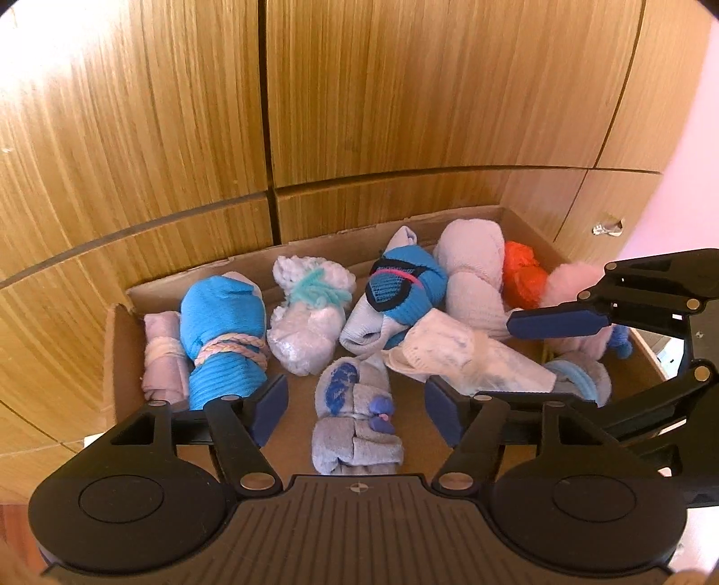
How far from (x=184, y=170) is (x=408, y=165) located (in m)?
0.136

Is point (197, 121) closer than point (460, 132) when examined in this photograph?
Yes

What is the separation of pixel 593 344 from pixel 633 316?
43 mm

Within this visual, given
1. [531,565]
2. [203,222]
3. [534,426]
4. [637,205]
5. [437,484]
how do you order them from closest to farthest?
[531,565] < [437,484] < [534,426] < [203,222] < [637,205]

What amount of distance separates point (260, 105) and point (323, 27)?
0.167 ft

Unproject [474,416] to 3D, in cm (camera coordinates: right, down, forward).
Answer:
(3.6, 3.6, 9.6)

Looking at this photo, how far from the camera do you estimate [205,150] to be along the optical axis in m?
0.147

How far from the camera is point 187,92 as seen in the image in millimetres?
120

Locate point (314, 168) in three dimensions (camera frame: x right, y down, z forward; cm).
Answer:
(-2.5, -7.7, 18.2)

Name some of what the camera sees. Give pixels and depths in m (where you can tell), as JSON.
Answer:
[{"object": "braided cord", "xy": [233, 338]}, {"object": "cardboard box", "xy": [202, 270], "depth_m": 0.194}]

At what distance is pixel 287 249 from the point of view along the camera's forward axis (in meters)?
0.212

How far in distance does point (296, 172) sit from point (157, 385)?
14.5 cm

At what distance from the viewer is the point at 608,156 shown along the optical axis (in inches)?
10.36

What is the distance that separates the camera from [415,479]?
5.9cm

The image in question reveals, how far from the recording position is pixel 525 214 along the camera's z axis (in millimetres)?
292

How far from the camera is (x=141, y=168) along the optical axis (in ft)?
0.448

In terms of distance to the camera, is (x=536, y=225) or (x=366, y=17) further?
(x=536, y=225)

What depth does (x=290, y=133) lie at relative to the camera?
160mm
